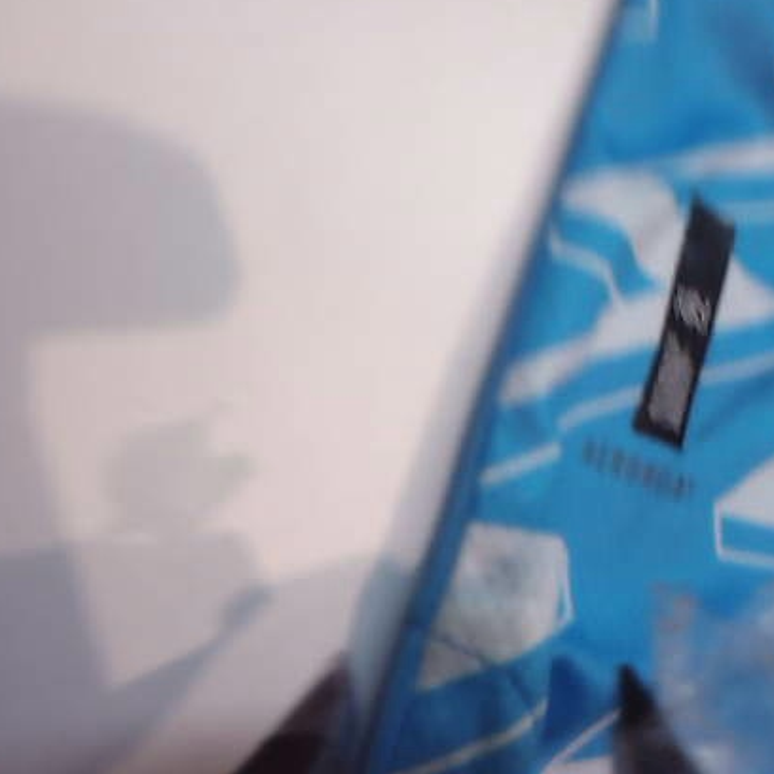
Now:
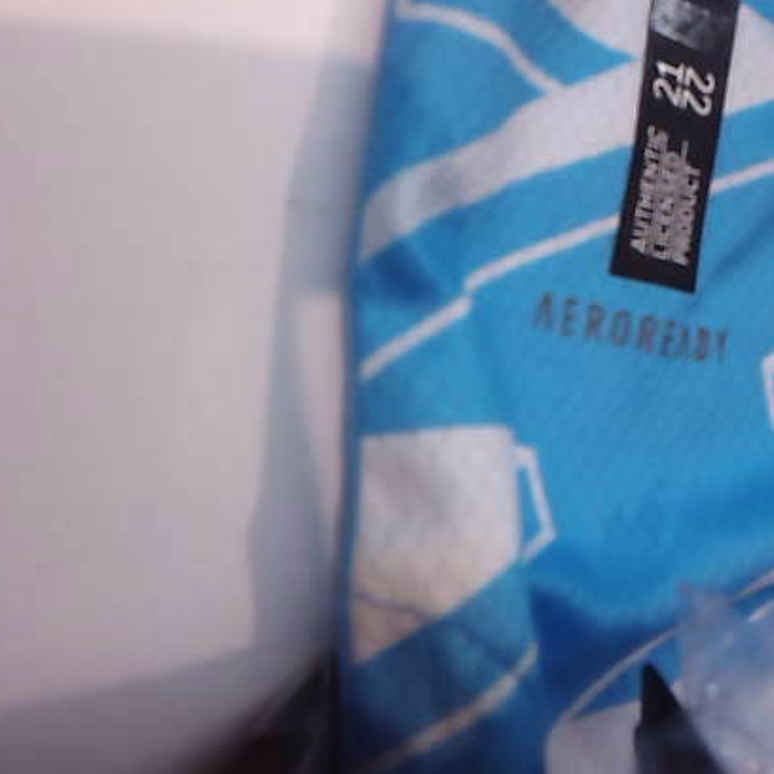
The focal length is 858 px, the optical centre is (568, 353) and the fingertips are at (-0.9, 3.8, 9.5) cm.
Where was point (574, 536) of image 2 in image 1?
[586, 619]
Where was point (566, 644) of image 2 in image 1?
[563, 704]
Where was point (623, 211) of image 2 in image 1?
[645, 389]
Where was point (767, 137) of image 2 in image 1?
[737, 349]
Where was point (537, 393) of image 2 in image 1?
[576, 509]
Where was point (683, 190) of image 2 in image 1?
[683, 379]
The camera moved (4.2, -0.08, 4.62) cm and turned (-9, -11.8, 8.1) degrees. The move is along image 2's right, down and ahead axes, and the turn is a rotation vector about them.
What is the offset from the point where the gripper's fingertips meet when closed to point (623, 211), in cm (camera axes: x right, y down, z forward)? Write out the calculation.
In image 1: (645, 389)
Lens distortion: small
Without the rotation = (645, 389) rotated by (9, 11.8, -8.1) degrees = (825, 228)
Shift in x = 825 − 623 = 202 px
Pixels from centre = 825 − 568 = 257 px
Depth = (focal length × move right − pixels from centre × move ahead) / shift = (858 × 4.2 − 257 × 4.62) / 202 = (3603.6 − 1187.34) / 202 = 2416.26 / 202 = 12.0 cm
Right of the camera = (x − centre x) × depth / focal length = (623 − 568) × 12.0 / 858 = 0.8 cm
Down from the camera = (y − centre y) × depth / focal length = (211 − 353) × 12.0 / 858 = -2.0 cm
From the fingertips = (right, down, depth) − fingertips = (0.8, -2.0, 12.0) − (-0.9, 3.8, 9.5) = (1.7, -5.8, 2.5) cm
Between the fingers? no
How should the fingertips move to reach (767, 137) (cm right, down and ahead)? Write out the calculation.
In image 1: (737, 349)
Lens distortion: small
Without the rotation = (737, 349) rotated by (9, 11.8, -8.1) degrees = (923, 169)
Shift in x = 923 − 767 = 156 px
Pixels from centre = 923 − 568 = 355 px
Depth = (focal length × move right − pixels from centre × move ahead) / shift = (858 × 4.2 − 355 × 4.62) / 156 = (3603.6 − 1640.1) / 156 = 1963.5 / 156 = 12.6 cm
Right of the camera = (x − centre x) × depth / focal length = (767 − 568) × 12.6 / 858 = 2.9 cm
Down from the camera = (y − centre y) × depth / focal length = (137 − 353) × 12.6 / 858 = -3.2 cm
From the fingertips = (right, down, depth) − fingertips = (2.9, -3.2, 12.6) − (-0.9, 3.8, 9.5) = (3.8, -7.0, 3.1) cm
Between the fingers? no
